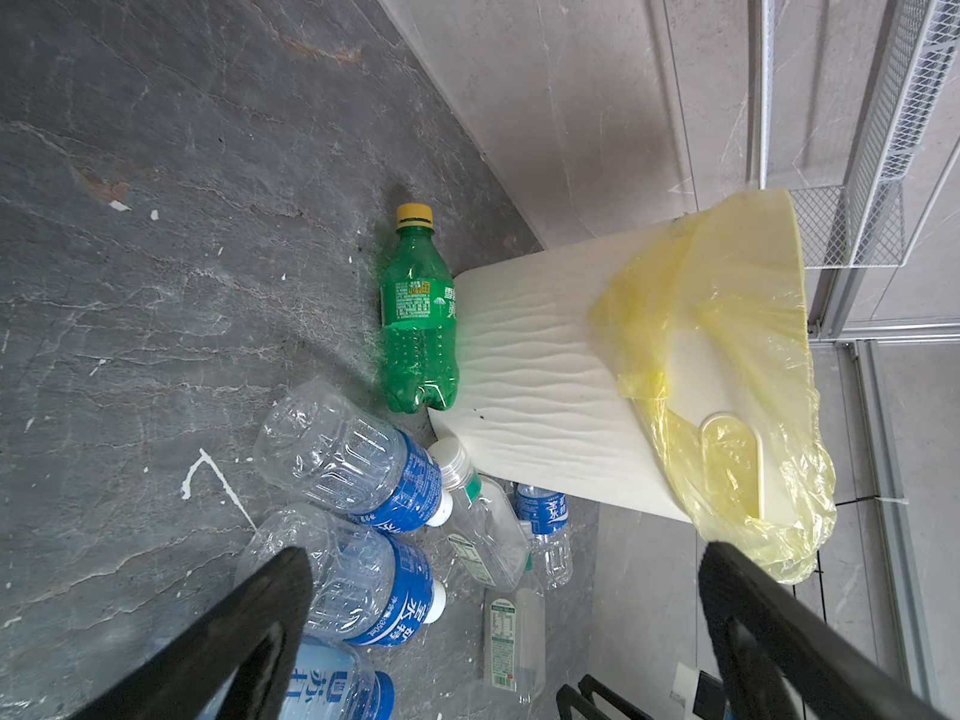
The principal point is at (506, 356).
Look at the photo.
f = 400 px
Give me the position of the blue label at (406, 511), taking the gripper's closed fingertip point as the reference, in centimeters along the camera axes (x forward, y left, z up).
(18.9, 7.0, -6.1)
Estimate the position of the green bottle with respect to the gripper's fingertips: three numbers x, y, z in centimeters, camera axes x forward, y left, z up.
(22.0, 6.9, 8.6)
